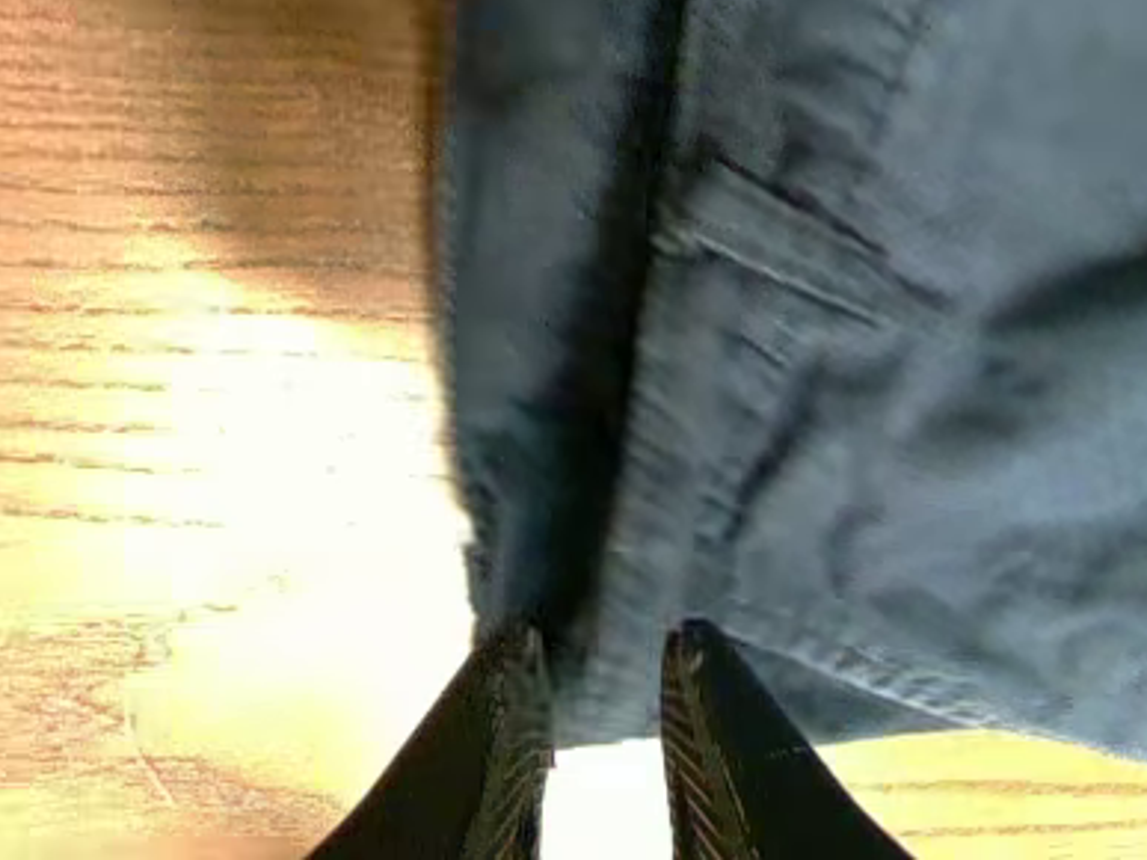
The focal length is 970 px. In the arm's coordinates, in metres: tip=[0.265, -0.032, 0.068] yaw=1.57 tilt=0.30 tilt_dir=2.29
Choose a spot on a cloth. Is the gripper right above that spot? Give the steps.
Cloth: pixel (997, 161)
Going straight down, the gripper lands at: (498, 404)
Gap right in the image ≈ 0.094 m
Gap up in the image ≈ 0.042 m
Image right, in the arm's axes = (cos(yaw), sin(yaw)) = (cos(1.57), sin(1.57)) = (0.001, 1.000)
Image up, in the arm's axes = (-sin(yaw), cos(yaw)) = (-1.000, 0.001)
Move = gap right × image right + gap up × image up = 0.094 × (0.001, 1.000) + 0.042 × (-1.000, 0.001) = (-0.042, 0.094) m
New position = tip + move = (0.265, -0.032) + (-0.042, 0.094) = (0.223, 0.062) m
Length of the move = √((-0.042)² + 0.094²) = 0.103 m
Lined up (within 0.02 m)? 0.103 ≥ 0.02, so no
